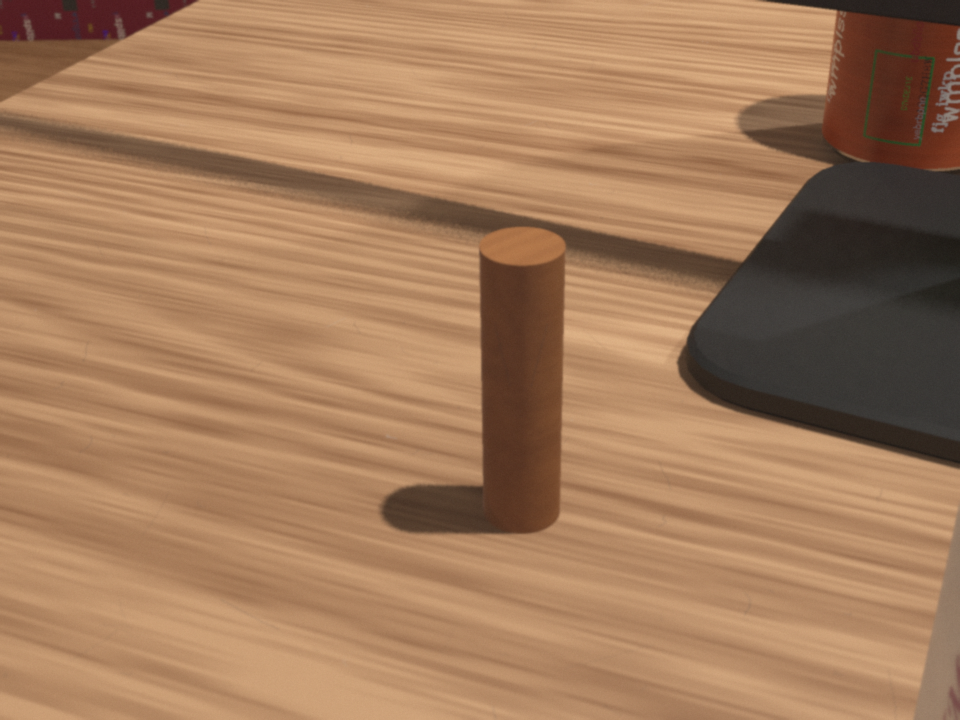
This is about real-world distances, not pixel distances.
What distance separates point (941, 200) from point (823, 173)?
4.3 cm

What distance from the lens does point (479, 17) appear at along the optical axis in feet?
2.256

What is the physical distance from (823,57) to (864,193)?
6.98 inches

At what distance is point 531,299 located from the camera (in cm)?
29.5

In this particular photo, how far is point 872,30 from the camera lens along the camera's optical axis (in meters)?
0.488

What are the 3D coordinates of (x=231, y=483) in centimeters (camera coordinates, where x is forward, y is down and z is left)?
(34.8, 3.2, 6.4)

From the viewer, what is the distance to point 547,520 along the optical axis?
32.9 cm

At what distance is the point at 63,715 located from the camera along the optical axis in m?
0.279

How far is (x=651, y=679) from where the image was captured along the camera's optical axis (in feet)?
0.938

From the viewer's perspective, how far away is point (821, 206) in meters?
0.464

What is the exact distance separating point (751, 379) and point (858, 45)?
18.6 cm

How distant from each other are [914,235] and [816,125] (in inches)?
4.90

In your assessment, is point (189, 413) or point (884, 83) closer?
point (189, 413)

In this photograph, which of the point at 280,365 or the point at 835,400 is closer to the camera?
the point at 835,400

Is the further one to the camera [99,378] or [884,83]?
[884,83]

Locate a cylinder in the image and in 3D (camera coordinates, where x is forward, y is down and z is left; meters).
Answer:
(522, 376), at (0.305, 0.004, -0.010)

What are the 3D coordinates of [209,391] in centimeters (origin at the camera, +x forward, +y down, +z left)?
(38.6, 0.9, 7.7)

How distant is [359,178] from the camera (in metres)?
0.515
